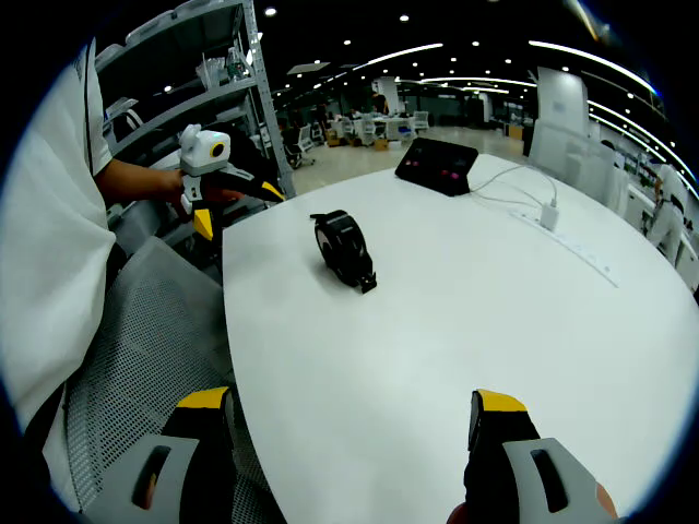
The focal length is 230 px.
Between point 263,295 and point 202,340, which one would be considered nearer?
point 202,340

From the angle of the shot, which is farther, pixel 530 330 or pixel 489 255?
pixel 489 255

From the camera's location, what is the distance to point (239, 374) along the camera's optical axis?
22.2 centimetres

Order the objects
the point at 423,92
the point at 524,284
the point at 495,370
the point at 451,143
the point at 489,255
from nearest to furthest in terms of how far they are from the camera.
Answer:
the point at 495,370 → the point at 524,284 → the point at 489,255 → the point at 451,143 → the point at 423,92

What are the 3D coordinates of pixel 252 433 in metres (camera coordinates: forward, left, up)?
(0.169, 0.095, -0.150)

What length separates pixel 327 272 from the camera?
341 millimetres

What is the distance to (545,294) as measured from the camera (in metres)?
0.23

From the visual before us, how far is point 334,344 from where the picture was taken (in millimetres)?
236

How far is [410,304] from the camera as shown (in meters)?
0.26

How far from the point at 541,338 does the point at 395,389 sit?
173 mm

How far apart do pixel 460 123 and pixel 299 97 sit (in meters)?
3.87

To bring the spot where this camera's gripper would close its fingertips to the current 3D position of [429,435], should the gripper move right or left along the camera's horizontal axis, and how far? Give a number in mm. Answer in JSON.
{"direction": "right", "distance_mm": 60}

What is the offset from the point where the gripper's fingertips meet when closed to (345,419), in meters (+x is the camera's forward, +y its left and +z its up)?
(0.049, 0.010, -0.063)

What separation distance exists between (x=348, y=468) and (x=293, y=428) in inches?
2.47

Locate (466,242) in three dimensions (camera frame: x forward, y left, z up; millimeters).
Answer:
(323, -177, 53)

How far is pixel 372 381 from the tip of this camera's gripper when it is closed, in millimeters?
83

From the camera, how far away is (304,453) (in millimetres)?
154

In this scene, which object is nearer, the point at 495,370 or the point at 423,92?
the point at 495,370

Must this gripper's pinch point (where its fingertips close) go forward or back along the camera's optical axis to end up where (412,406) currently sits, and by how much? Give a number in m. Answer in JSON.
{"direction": "forward", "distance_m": 0.049}

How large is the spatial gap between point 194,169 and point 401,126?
4722 mm

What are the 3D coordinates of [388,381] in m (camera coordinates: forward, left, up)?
(0.197, -0.033, -0.096)

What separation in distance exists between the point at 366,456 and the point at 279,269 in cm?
30.8

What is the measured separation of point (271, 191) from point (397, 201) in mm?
269

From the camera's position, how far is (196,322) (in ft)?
0.91

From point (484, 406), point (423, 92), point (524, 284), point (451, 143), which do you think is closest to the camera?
point (484, 406)

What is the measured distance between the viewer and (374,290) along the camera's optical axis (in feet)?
0.94

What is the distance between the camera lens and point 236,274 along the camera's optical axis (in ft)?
1.29
